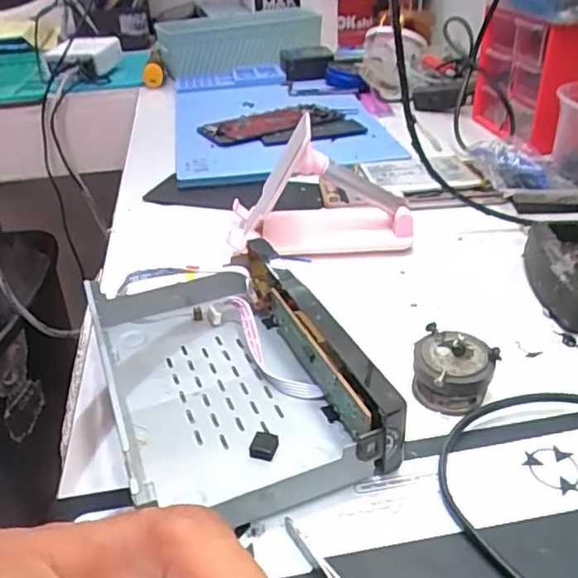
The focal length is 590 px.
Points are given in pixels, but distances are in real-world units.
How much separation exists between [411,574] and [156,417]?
0.137 meters

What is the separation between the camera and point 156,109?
0.828 m

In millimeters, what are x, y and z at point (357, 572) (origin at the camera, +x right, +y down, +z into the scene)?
(25, 105, 217)

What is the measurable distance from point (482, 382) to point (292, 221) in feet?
0.749

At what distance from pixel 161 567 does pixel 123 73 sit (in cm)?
97.0

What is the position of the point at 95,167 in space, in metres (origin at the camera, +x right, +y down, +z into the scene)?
(-0.309, -0.194, 0.937)

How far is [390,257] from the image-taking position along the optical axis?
0.421 m

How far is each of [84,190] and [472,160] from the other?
2.026ft

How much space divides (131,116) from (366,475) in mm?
749

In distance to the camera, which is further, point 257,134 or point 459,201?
point 257,134

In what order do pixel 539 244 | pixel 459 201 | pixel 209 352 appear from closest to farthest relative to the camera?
pixel 209 352 → pixel 539 244 → pixel 459 201

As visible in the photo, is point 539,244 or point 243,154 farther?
point 243,154

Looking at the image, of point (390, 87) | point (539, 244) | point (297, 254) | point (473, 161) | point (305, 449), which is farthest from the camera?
point (390, 87)

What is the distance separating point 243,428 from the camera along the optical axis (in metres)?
0.274

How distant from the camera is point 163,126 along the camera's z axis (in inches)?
31.12

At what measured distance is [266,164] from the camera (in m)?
0.541

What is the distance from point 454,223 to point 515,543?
0.282m

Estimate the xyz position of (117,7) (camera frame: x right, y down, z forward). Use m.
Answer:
(-0.313, -0.511, 1.067)

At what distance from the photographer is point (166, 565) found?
0.423 ft

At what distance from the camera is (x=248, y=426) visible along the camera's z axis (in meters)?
0.275

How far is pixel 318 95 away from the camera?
77.4 cm

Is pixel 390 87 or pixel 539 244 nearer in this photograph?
pixel 539 244

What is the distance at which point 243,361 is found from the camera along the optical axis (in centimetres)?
31.5
